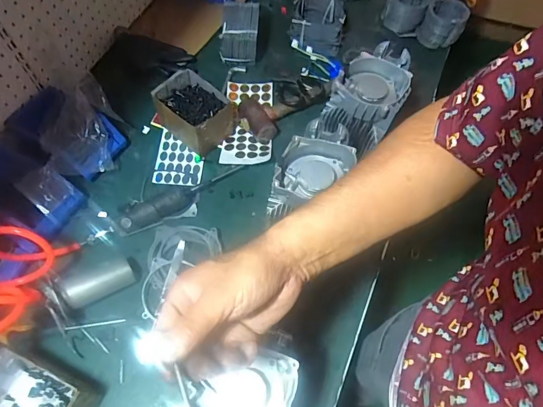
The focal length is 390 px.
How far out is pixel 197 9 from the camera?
1000 millimetres

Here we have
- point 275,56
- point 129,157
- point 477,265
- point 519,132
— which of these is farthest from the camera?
point 275,56

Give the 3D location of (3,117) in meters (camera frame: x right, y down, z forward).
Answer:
(-0.495, -0.159, 0.729)

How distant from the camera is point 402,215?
0.361m

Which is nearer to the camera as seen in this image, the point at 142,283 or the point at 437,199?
the point at 437,199

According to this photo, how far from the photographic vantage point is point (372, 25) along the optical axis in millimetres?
1044

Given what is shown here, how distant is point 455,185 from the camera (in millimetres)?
365

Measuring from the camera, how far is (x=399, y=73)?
696 mm

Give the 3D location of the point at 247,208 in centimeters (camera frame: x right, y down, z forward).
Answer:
(-4.7, 1.0, 77.5)

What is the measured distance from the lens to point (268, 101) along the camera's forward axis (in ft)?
2.946

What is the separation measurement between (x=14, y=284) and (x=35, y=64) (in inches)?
16.64

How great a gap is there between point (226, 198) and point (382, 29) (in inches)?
25.38

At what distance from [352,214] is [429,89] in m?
0.838

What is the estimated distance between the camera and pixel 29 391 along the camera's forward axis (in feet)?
1.960

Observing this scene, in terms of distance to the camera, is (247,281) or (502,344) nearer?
(502,344)

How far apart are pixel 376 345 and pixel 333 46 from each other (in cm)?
69.5

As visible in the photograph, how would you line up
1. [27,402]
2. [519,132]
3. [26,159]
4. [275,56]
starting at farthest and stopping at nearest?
1. [275,56]
2. [26,159]
3. [27,402]
4. [519,132]

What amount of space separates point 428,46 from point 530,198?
0.919 meters

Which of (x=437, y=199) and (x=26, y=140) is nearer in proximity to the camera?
(x=437, y=199)

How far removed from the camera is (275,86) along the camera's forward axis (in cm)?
88.9

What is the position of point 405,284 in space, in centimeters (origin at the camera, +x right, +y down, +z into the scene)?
(28.8, 17.4, 83.1)

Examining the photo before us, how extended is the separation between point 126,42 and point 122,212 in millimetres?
384

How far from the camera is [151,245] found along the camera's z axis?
704 mm
